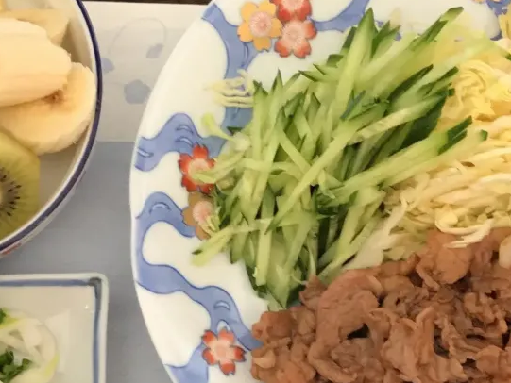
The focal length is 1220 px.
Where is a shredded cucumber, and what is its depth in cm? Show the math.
Pixel: (334, 150)
Opposite edges: (206, 261), (460, 9)
Apparent size = sqrt((460 - 206)^2 + (261 - 9)^2) = 358 px
Physical size ≈ 12.5 cm
Distance from the camera = focal length * physical size / apparent size = 1220 * 12.5 / 358 = 42.6 cm
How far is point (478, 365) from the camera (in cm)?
40.8
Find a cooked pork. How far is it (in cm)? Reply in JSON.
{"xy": [424, 357], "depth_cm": 40.1}
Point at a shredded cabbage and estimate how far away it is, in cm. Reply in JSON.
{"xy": [495, 165], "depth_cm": 42.2}
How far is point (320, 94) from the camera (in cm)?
43.2
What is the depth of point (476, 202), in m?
0.426
